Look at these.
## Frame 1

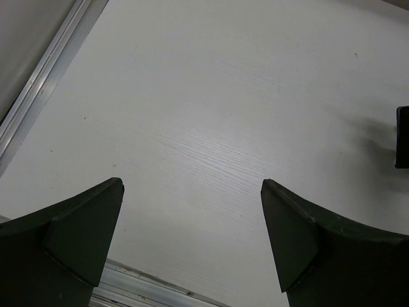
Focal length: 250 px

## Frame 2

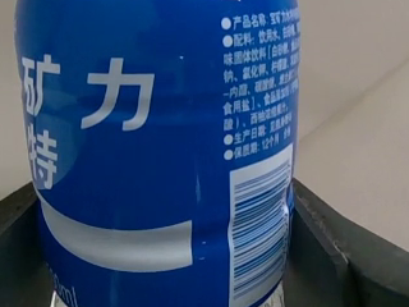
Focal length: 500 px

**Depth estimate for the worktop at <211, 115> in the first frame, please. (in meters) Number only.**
0.447

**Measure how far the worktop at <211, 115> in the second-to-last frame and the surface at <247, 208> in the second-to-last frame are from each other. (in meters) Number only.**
0.172

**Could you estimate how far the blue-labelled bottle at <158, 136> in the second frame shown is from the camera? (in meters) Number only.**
0.089

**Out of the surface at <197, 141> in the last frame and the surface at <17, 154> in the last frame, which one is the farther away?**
surface at <17, 154> in the last frame

